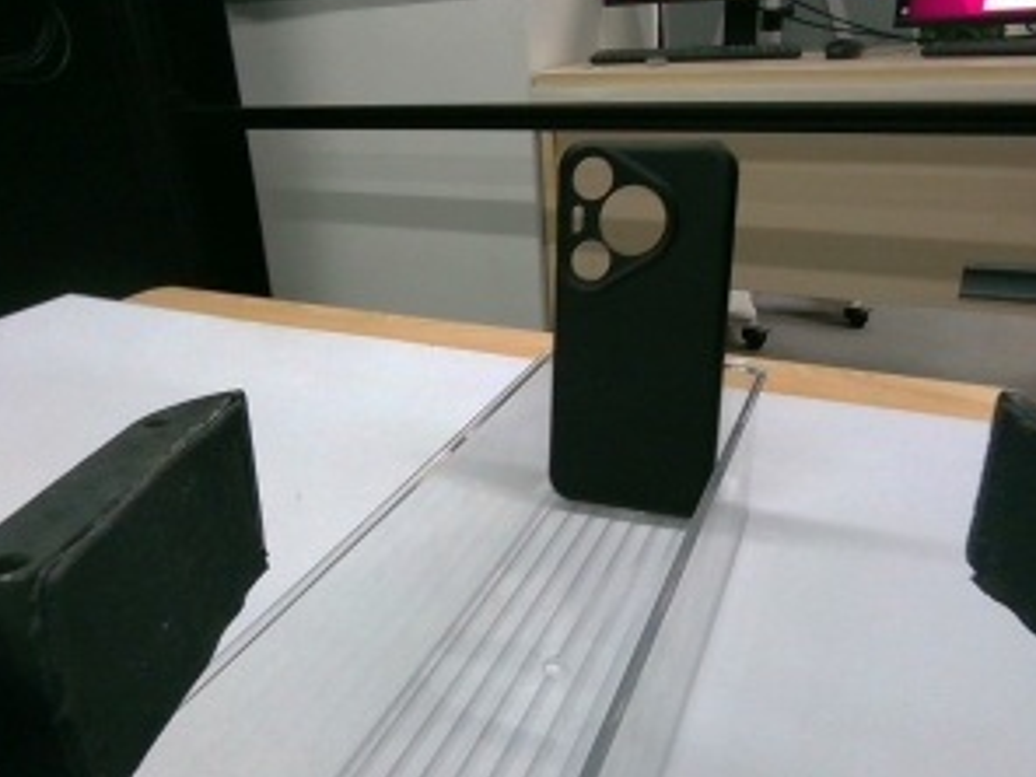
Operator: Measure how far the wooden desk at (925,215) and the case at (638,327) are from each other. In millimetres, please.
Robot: ~1217 mm
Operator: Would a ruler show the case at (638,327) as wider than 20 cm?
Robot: No
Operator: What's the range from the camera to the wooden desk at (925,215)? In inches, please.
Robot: ~52.7 in
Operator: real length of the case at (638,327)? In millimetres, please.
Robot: ~162 mm
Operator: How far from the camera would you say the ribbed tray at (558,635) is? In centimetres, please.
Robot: ~28.5 cm
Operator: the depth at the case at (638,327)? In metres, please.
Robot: ~0.330 m
